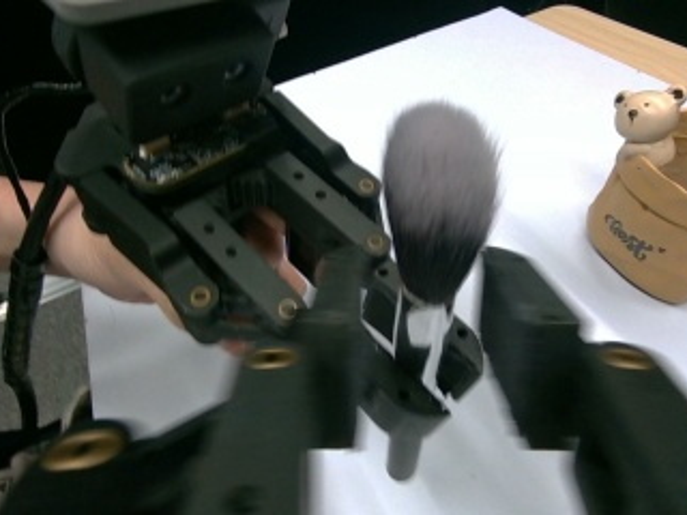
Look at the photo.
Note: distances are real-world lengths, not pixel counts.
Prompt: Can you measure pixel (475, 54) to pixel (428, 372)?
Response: about 42.8 centimeters

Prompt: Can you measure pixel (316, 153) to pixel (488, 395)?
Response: about 15.0 centimeters

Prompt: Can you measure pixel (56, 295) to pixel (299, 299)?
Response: about 134.4 centimeters

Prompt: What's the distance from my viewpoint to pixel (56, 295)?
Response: about 125.8 centimeters

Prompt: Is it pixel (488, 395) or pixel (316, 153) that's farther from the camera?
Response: pixel (488, 395)

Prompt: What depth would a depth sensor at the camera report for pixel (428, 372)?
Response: about 12.8 centimeters

